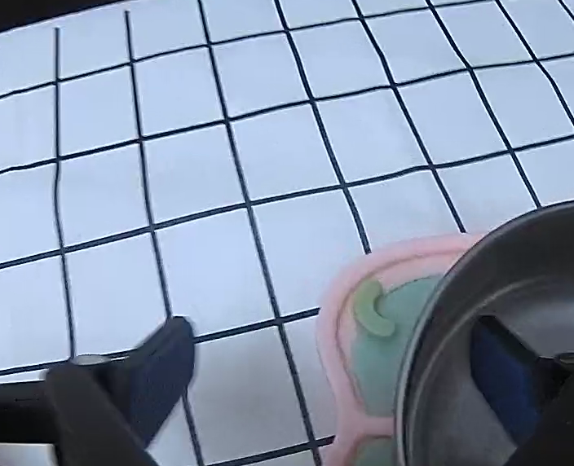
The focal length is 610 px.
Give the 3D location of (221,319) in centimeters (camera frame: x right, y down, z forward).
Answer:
(-2.4, 3.1, 21.8)

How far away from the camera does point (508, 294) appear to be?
0.167 metres

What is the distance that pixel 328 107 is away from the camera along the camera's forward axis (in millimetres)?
261

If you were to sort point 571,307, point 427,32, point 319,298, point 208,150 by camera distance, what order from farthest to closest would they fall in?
point 427,32 > point 208,150 > point 319,298 > point 571,307

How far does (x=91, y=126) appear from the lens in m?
0.261

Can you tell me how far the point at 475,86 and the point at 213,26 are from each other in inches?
5.13

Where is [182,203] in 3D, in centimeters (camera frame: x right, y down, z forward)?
(-4.2, -1.2, 24.2)

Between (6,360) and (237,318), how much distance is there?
9.1 centimetres

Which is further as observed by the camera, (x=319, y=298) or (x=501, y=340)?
(x=319, y=298)

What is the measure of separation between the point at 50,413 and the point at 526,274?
133 millimetres

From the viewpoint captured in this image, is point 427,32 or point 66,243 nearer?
point 66,243

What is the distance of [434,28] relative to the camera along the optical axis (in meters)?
0.285

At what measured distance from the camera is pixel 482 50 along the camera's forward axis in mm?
277

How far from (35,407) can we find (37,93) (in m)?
0.221

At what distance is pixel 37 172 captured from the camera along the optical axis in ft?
0.822

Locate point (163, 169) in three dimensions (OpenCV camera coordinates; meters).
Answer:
(-0.051, -0.026, 0.249)

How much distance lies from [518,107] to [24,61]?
242 mm

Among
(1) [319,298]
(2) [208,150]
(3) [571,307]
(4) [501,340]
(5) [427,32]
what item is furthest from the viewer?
(5) [427,32]

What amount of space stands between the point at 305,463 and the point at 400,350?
73 mm

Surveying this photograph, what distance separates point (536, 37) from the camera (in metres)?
0.282

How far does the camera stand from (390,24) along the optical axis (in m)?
0.286

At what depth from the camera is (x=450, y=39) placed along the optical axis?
281mm
